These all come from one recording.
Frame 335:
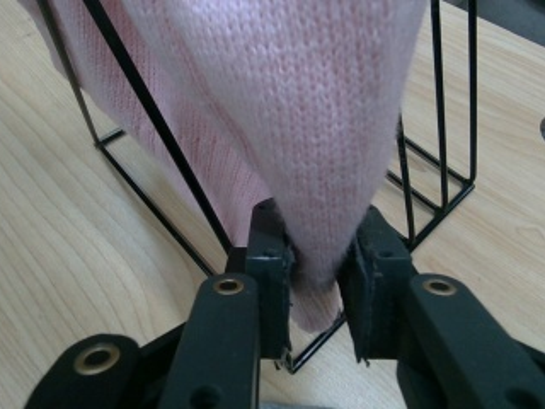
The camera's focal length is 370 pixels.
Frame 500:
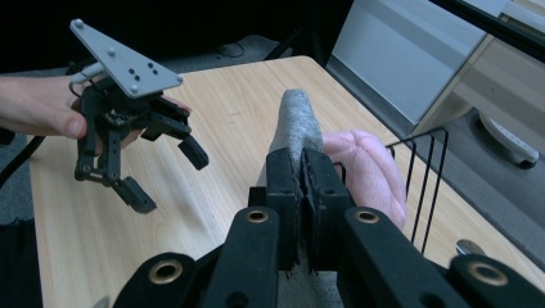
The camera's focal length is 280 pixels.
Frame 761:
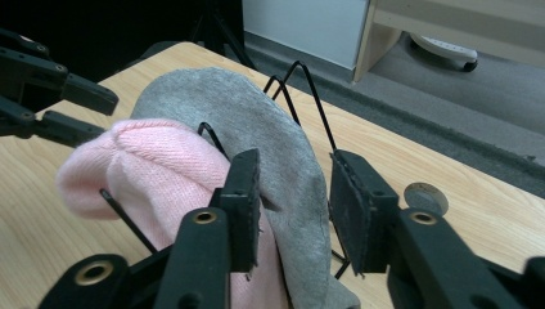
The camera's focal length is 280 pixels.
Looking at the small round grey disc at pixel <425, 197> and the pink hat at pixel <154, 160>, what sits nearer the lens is the pink hat.
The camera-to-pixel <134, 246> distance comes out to 30.0 centimetres.
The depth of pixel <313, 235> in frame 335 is 8.4 centimetres.
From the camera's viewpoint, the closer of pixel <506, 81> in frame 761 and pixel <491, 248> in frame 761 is pixel <491, 248> in frame 761.
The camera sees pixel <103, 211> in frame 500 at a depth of 35.4 centimetres.
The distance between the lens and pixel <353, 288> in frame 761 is 26.7 centimetres.
